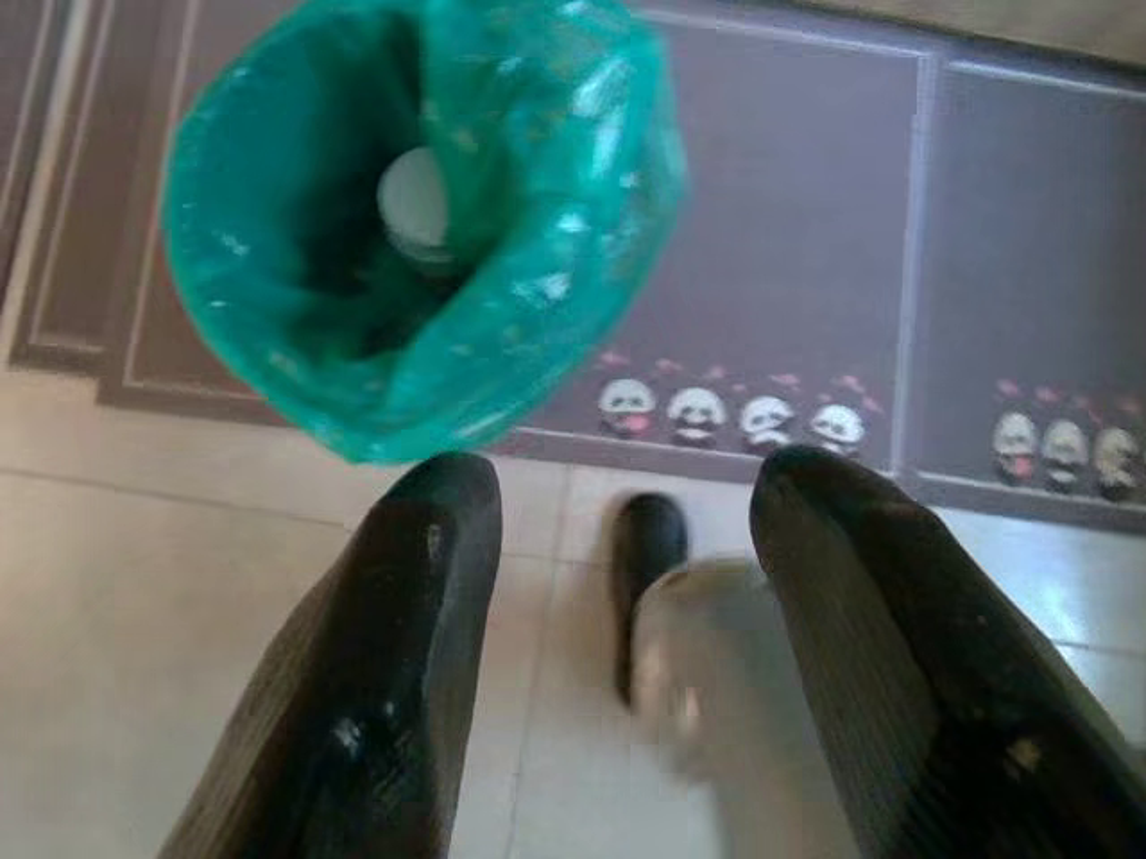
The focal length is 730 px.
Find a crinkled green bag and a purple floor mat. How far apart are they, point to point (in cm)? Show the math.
Crinkled green bag: pixel (421, 215), depth ≈ 52.1 cm
Purple floor mat: pixel (788, 269), depth ≈ 66.0 cm
Offset in the image plane ≈ 30.5 cm
Depth offset = 66.0 − 52.1 = 13.9 cm
Distance = √(offset in the image plane² + depth offset²) = √(30.5² + 13.9²) = 33.5 cm
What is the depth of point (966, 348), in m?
0.667
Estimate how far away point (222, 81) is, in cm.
39.4
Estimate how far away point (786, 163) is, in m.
0.666
